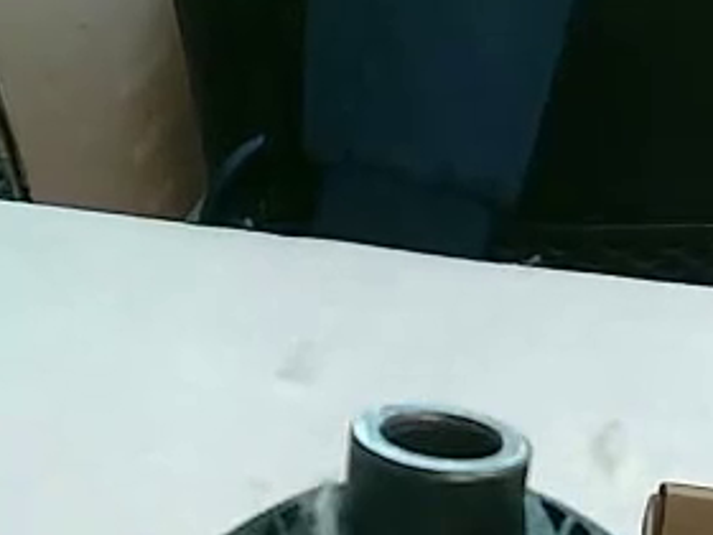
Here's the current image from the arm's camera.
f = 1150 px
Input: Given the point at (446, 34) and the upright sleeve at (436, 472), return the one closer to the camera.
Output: upright sleeve at (436, 472)
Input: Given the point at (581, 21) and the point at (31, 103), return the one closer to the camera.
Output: point at (581, 21)
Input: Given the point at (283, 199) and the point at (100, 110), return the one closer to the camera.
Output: point at (283, 199)
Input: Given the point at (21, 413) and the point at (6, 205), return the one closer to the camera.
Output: point at (21, 413)
